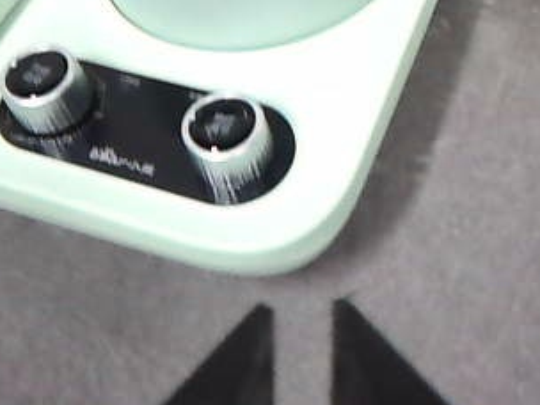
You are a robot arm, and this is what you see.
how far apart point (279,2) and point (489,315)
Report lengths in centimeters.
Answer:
15.5 centimetres
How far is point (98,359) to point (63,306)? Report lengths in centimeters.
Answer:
3.2 centimetres
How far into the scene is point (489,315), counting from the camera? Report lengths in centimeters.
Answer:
32.9 centimetres
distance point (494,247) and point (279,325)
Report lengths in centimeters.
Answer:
9.8 centimetres
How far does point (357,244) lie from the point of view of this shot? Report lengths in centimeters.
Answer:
35.5 centimetres
